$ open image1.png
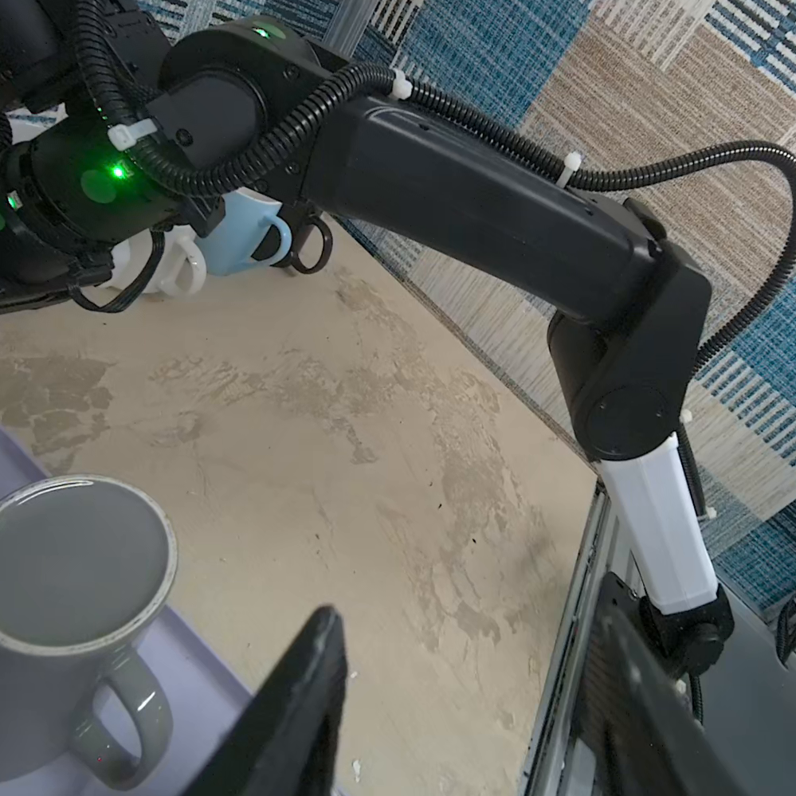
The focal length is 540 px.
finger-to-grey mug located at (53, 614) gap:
20 cm
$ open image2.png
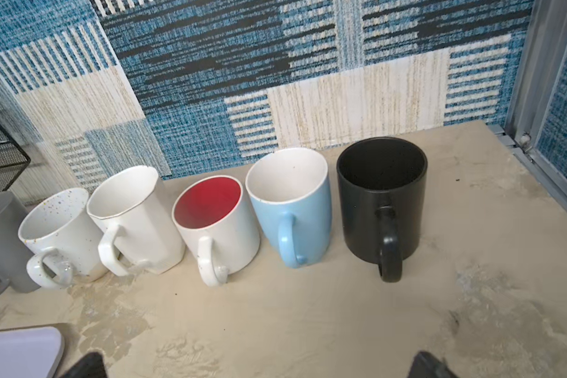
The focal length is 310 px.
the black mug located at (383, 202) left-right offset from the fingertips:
11 cm to the right
